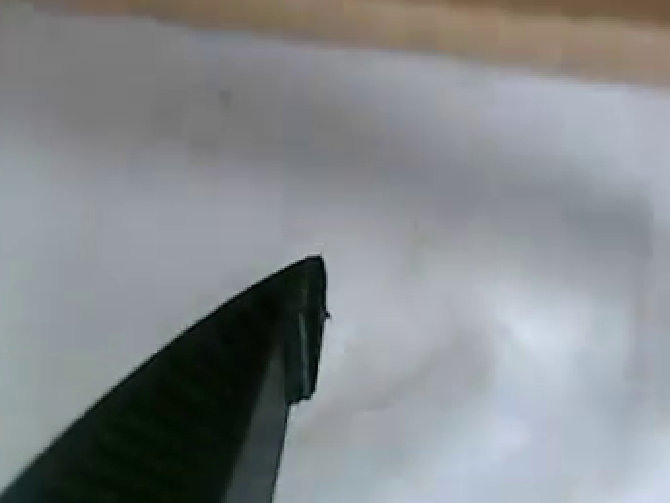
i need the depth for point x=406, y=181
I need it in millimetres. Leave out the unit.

144

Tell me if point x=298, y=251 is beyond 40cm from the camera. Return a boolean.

false

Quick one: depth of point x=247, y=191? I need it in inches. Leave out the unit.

5.9

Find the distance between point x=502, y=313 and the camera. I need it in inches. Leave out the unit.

5.8

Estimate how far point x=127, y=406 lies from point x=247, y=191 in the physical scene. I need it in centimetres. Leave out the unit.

5.4

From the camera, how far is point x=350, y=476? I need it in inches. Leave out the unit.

6.5

